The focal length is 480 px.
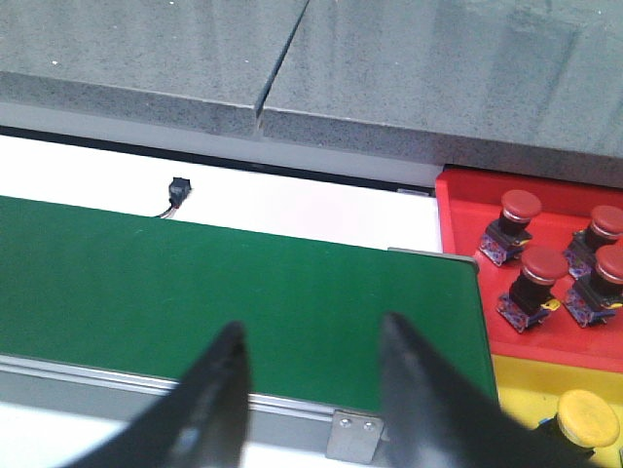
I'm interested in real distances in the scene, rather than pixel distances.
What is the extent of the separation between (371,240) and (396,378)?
43.4cm

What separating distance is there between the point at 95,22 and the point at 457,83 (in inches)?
19.33

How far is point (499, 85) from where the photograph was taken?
0.614 m

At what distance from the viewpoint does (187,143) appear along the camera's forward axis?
23.45 inches

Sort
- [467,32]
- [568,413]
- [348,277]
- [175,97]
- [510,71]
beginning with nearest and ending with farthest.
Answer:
[568,413]
[348,277]
[175,97]
[510,71]
[467,32]

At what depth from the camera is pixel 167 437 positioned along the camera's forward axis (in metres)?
0.069

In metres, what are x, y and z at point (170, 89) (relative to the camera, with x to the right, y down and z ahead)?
(-0.156, -0.151, 0.545)

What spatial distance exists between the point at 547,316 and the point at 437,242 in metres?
0.134

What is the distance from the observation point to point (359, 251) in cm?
41.3

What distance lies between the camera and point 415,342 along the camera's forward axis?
0.099 metres

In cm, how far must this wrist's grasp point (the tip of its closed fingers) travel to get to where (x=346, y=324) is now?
24.6

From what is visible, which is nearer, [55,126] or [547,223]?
[547,223]

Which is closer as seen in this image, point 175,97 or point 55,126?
point 175,97

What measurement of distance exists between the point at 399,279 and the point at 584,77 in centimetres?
46.3

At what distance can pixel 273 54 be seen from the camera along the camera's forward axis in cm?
63.2

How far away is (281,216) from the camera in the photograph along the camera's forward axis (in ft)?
1.789

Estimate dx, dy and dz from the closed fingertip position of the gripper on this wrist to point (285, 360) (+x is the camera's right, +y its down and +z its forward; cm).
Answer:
(-1.9, 6.3, 21.5)

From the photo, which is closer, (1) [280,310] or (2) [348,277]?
(1) [280,310]

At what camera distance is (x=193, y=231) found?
0.415 meters

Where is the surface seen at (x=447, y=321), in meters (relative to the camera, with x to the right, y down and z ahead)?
(0.106, 0.075, 0.366)

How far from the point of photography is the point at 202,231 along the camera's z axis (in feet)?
1.366

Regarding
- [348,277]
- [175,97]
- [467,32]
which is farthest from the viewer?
[467,32]

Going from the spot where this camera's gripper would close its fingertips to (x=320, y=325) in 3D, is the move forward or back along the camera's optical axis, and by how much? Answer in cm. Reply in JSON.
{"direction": "forward", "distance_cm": 23.9}

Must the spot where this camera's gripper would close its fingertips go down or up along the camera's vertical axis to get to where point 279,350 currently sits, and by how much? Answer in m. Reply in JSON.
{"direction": "down", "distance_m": 0.058}

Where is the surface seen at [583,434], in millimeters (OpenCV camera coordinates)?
(171, 131, 301)

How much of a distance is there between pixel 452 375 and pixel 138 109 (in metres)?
0.543

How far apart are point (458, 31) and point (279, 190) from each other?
40.4cm
